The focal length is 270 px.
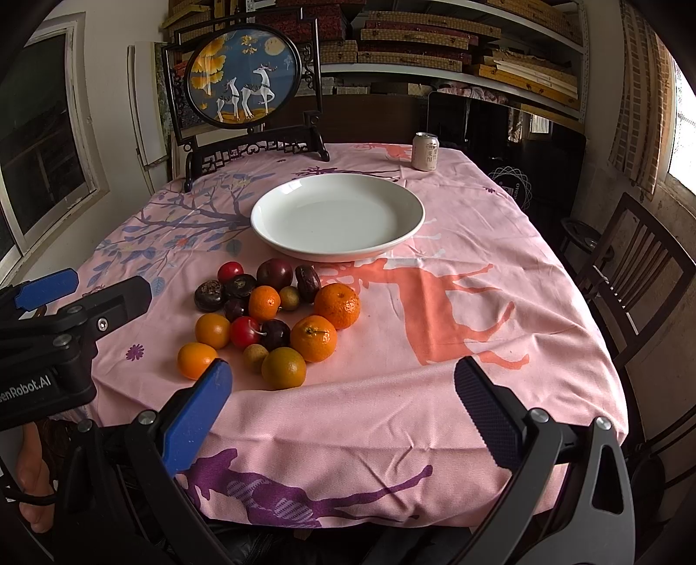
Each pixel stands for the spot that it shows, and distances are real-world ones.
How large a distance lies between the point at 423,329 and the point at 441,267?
0.344 feet

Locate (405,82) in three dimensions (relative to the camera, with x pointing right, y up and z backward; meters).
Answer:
(0.331, 1.095, -1.123)

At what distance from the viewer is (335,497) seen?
0.143 m

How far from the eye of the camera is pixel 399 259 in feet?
1.106

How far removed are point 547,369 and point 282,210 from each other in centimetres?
43.3

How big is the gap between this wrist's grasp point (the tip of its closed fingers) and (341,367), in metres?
0.108

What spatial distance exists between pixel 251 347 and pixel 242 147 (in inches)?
24.68

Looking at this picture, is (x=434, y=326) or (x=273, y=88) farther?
(x=273, y=88)

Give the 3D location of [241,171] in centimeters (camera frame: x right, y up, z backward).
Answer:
(-27.4, 29.9, -62.7)

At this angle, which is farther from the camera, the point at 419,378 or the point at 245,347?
the point at 245,347

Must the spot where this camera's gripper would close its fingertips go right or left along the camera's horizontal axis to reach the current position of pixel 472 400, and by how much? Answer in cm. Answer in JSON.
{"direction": "right", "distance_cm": 4.9}

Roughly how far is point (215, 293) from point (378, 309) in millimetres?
181

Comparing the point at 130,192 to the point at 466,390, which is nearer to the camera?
the point at 466,390

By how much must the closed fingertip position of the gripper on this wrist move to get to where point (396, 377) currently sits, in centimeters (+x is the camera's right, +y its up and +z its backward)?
(4.1, -4.0, -7.7)

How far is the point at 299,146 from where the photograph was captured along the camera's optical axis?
692 millimetres

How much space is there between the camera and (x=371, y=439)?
170 mm

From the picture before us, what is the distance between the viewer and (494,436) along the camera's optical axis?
0.069 m

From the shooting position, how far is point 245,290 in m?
0.277

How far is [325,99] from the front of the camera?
1138mm

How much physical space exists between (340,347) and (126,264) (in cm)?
40.5

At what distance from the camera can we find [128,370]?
0.201 m

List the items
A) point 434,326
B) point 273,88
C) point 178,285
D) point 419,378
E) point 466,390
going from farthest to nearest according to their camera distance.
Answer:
point 273,88 > point 178,285 > point 434,326 > point 419,378 > point 466,390

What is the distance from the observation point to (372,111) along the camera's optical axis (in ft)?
3.725

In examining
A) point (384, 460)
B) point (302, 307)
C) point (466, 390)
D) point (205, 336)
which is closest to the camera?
point (466, 390)

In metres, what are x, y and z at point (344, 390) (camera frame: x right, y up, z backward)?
(0.000, -0.083, -0.196)

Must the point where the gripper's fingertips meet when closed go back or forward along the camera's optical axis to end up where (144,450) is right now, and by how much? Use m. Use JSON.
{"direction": "back", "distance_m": 0.083}

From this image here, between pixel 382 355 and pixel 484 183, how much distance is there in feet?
1.646
